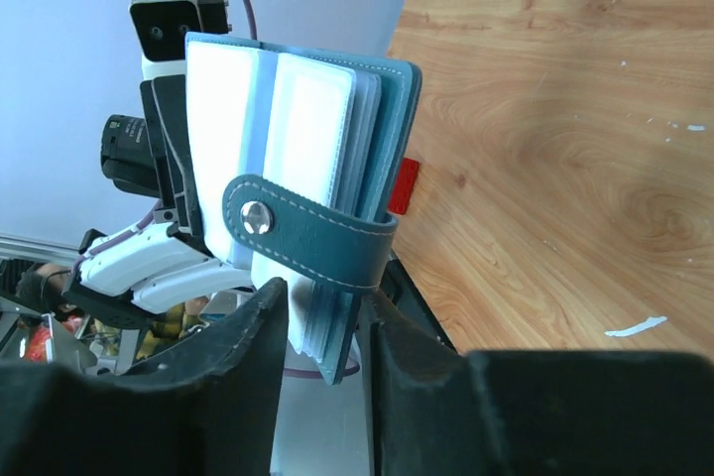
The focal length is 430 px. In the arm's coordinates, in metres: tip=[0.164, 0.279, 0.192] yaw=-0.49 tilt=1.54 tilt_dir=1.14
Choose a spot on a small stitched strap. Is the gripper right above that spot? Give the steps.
Small stitched strap: at (330, 245)
Where the gripper would land: (661, 357)
Gap right in the picture ~ 0.035 m (as if seen from straight overhead; perspective puts the point's pixel left of the landing spot)
Gap up in the picture ~ -0.008 m (as if seen from straight overhead; perspective puts the point's pixel above the landing spot)
Picture right, in the arm's axes = (cos(yaw), sin(yaw)) = (cos(-0.49), sin(-0.49)) = (0.882, -0.471)
Picture up, in the arm's axes = (-sin(yaw), cos(yaw)) = (0.471, 0.882)
Move = gap right * picture right + gap up * picture up = 0.035 * (0.882, -0.471) + (-0.008) * (0.471, 0.882) = (0.027, -0.024) m
Target = tip + move = (0.164, 0.279) + (0.027, -0.024) = (0.191, 0.255) m
Distance to move = sqrt(0.027**2 + (-0.024)**2) = 0.036 m
Lined up (within 0.02 m)? 0.036 >= 0.02, so no
